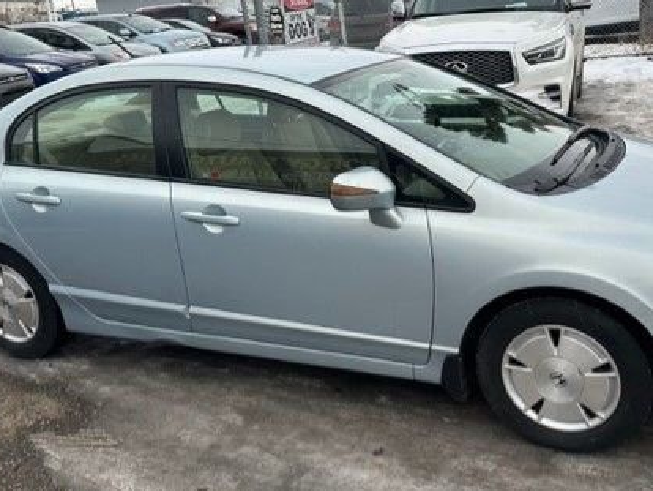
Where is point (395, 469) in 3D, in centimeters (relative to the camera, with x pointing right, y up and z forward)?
(27, -89, 323)

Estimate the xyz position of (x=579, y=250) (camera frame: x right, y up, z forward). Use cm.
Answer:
(92, -2, 291)

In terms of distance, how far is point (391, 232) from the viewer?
3217 millimetres

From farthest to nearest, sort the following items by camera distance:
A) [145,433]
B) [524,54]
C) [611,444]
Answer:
[524,54], [145,433], [611,444]

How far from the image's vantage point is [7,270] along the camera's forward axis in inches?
173

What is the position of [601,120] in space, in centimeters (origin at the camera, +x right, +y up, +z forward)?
(323, 146, 939)

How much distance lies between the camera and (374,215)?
3.23 meters

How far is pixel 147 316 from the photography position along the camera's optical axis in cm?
401

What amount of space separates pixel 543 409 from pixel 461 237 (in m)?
0.76

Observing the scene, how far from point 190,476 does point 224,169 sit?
4.29ft

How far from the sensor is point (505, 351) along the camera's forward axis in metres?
3.15

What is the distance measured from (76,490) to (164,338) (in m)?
0.91

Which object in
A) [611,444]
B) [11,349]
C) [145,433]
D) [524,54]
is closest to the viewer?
[611,444]

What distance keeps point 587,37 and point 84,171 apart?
1553 centimetres

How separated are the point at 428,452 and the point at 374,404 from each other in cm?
47

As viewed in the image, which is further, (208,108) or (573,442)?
(208,108)

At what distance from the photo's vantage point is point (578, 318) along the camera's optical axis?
2.95m

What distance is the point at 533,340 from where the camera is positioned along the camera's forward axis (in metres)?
3.08

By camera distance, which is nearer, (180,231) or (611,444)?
(611,444)

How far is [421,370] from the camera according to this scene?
11.1ft

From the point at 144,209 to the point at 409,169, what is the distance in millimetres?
1288

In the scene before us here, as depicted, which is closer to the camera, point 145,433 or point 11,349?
point 145,433

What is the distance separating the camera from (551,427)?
3174 mm
